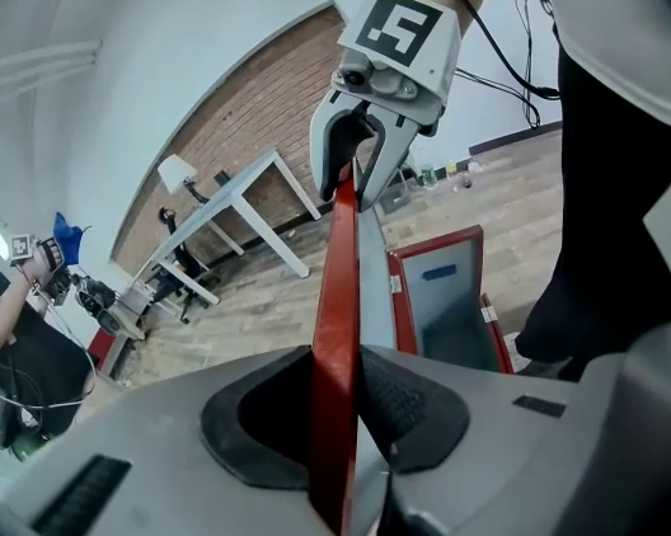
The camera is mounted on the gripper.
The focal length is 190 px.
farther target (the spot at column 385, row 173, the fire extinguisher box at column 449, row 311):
fire extinguisher box at column 449, row 311
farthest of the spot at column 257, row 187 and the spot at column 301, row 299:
spot at column 257, row 187
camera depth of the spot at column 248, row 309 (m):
1.416
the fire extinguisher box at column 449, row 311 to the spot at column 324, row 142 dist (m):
0.535
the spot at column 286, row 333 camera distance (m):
1.078
